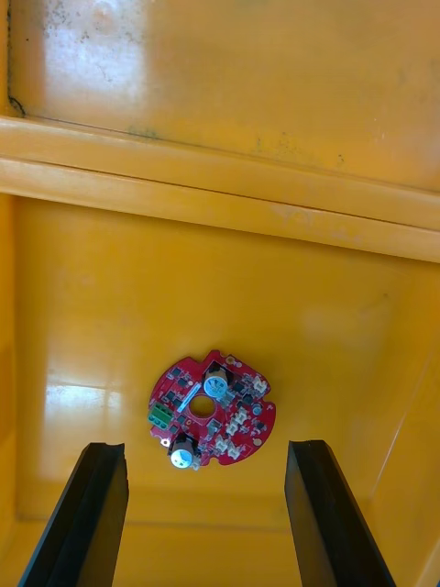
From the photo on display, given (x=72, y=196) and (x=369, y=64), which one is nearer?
(x=72, y=196)

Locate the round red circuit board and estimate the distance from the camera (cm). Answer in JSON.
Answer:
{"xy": [212, 417], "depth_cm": 26.4}

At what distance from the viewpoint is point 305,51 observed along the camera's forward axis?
200 millimetres

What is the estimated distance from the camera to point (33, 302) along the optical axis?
0.778 ft

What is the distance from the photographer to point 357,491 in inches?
12.32

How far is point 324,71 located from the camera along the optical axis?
204 millimetres

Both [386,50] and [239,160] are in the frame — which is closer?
[239,160]

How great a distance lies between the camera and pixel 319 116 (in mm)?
212

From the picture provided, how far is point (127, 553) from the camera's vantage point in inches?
11.55

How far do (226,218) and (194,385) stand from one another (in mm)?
141

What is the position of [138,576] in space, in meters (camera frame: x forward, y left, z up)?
(0.284, 0.058, -0.233)

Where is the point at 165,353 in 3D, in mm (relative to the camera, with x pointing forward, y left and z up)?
(255, 32, -49)

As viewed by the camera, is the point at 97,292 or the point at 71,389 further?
the point at 71,389

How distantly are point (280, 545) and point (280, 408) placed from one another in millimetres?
139

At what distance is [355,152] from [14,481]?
34.9 centimetres

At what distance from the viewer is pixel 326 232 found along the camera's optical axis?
0.168 m

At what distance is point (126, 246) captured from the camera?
228mm

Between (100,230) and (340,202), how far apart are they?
0.142 metres
